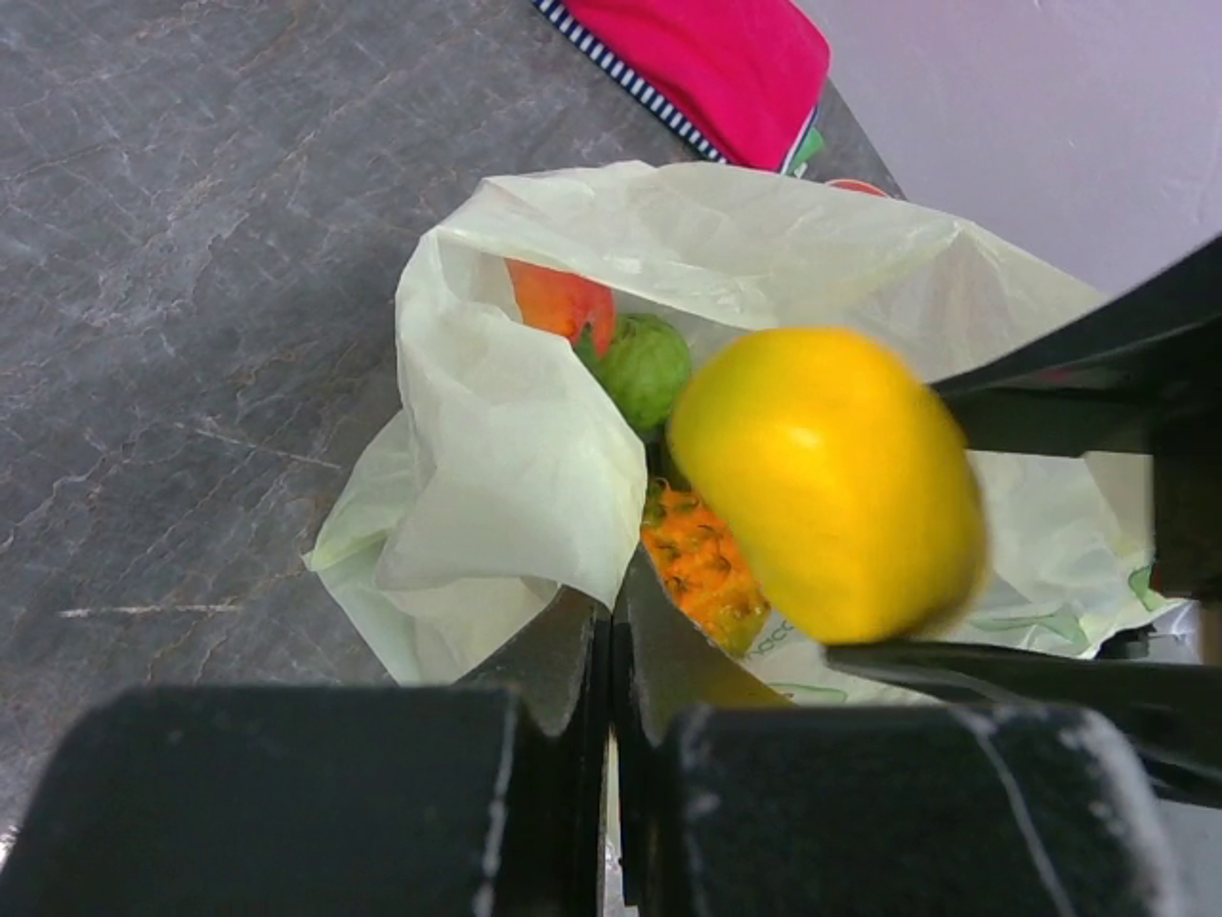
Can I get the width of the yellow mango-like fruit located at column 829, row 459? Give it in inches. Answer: 2.4
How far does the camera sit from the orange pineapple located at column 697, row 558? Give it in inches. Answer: 14.0
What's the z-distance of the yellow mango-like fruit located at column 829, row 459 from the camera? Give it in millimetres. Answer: 155
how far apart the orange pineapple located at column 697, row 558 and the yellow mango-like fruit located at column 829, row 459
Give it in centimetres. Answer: 20.5
